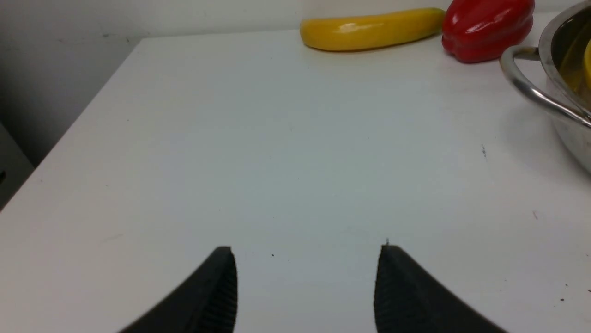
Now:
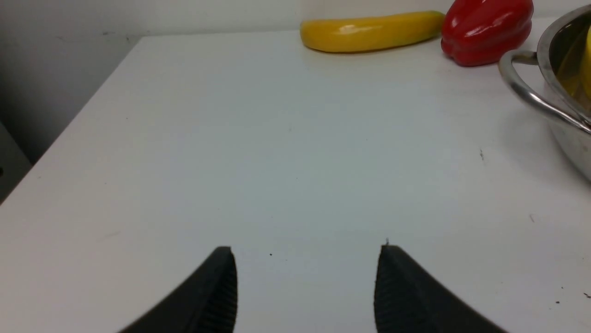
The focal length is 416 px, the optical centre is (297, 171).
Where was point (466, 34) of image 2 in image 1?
[467, 30]
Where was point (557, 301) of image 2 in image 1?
[561, 299]
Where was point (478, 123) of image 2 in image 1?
[480, 120]
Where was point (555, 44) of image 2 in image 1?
[557, 39]
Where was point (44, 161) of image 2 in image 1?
[45, 164]
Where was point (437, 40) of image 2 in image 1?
[438, 37]
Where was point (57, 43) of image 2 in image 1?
[57, 46]
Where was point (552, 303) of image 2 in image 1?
[556, 301]
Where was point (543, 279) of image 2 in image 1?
[547, 276]
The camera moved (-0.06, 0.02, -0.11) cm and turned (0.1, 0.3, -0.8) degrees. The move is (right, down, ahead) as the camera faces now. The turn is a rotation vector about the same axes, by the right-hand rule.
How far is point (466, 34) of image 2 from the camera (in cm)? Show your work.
Match in image 1: (467, 30)
Lens distortion: small
Corrected for the turn = (467, 30) rotated by (-0.1, -0.3, 0.8) degrees = (466, 33)
Shift in y = 33 - 34 = -1 px, too small to triangulate
Estimated depth ~ 41.7 cm
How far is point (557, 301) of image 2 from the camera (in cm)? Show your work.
Match in image 1: (561, 299)
Lens distortion: small
Corrected for the turn = (561, 299) rotated by (-0.1, -0.3, 0.8) degrees = (556, 303)
Shift in y = 303 - 301 = 2 px, too small to triangulate
Estimated depth ~ 24.4 cm
